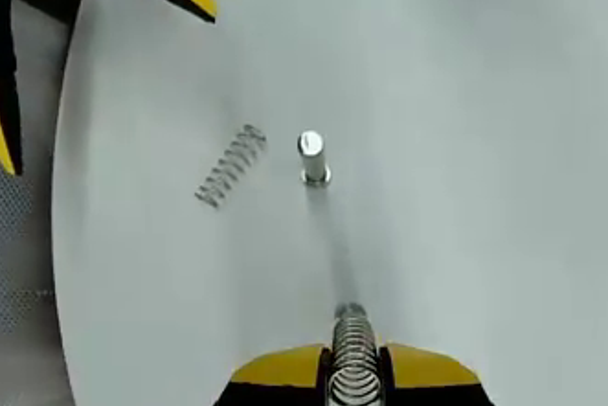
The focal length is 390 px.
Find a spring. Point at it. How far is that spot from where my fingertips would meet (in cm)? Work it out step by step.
Where the fingertips would meet: pixel (353, 356), depth ≈ 12.5 cm
Spring: pixel (247, 144), depth ≈ 22.4 cm
Ahead = object depth − fingertip depth = 22.4 − 12.5 = 9.9 cm
Right of the fingertips ≈ -6.0 cm
Down from the fingertips ≈ -8.2 cm
Straight-line distance = √(ahead² + right² + down²) = √(9.9² + (-6.0)² + (-8.2)²) = 14.2 cm
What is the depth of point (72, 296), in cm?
19.7
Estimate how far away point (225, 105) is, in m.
0.230
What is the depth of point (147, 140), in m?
0.223
